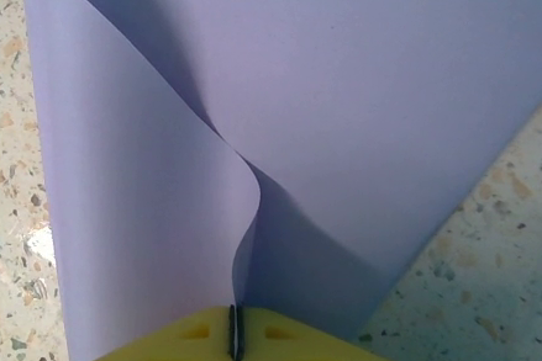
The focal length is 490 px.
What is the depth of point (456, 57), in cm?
8.5
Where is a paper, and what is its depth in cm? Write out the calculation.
Location: (354, 27)
Opposite edges: (38, 110), (532, 110)
Size in the image = 532 − 38 = 494 px
Actual size ≈ 9.8 cm
Distance from the camera = focal length × actual size ÷ size in the image = 490 × 9.8 ÷ 494 = 9.7 cm
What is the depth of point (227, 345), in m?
0.074
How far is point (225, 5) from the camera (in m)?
0.097
